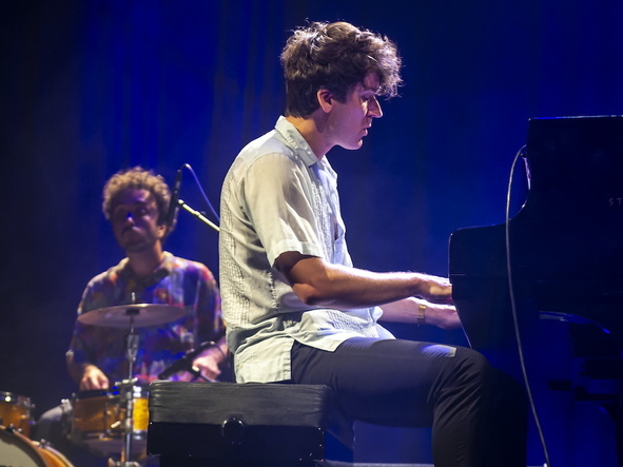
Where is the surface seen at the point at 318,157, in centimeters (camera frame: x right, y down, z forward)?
(2, -25, 558)

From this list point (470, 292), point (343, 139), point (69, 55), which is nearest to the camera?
point (470, 292)

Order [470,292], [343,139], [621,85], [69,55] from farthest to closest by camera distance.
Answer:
[69,55], [621,85], [343,139], [470,292]

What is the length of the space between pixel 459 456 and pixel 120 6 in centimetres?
725

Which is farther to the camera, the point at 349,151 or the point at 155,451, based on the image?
the point at 349,151

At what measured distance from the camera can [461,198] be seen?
9520mm

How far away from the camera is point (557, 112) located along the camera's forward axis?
939 cm

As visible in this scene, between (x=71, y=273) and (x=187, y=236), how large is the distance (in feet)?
2.81

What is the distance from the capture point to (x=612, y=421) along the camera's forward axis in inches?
211

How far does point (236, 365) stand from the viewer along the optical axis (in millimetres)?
5229

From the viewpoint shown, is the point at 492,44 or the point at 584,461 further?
the point at 492,44

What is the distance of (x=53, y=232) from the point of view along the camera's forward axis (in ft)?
36.9

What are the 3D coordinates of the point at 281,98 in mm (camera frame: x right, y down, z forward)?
(-181, -827, 10301)

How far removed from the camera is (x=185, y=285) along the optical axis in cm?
1041

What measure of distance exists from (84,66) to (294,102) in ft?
18.6

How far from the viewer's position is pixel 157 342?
10.1 metres

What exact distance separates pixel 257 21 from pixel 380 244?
1693 millimetres

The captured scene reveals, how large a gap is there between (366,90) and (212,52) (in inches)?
204

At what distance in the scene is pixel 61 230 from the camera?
11228 millimetres

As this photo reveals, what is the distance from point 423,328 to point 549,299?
5.35 metres

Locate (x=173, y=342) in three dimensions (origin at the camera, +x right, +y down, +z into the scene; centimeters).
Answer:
(-83, 65, 1011)

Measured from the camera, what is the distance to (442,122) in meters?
9.71

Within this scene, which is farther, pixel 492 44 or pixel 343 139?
pixel 492 44
